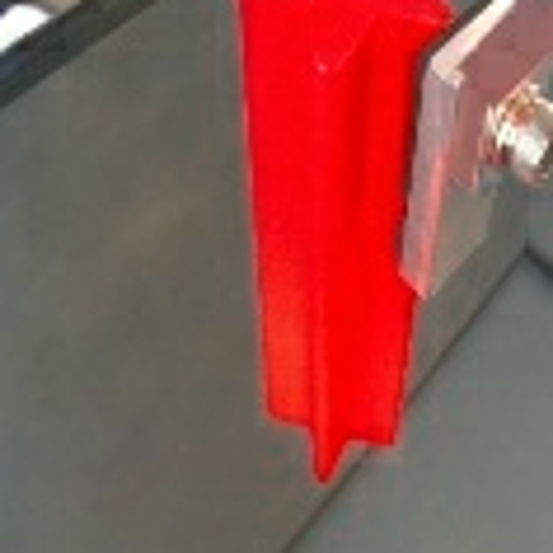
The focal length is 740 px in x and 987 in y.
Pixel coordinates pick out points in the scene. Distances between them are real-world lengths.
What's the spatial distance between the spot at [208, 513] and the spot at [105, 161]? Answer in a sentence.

Between the spot at [208, 513] and the spot at [105, 161], the distance is 5.3 in.

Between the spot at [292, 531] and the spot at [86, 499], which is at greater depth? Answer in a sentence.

Between the spot at [86, 499] and the spot at [292, 531], the one that lies farther from the camera is the spot at [292, 531].

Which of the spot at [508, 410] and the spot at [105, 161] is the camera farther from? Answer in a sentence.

Of the spot at [508, 410] and the spot at [105, 161], the camera is farther from the spot at [508, 410].

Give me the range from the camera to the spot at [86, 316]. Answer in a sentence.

The image puts the spot at [86, 316] at a depth of 13.0 in.

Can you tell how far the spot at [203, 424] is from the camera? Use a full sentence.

The distance between the camera and the spot at [203, 424] comes out to 14.1 in.

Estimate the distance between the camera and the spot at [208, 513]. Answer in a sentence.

The spot at [208, 513] has a depth from the camera of 14.1 in.

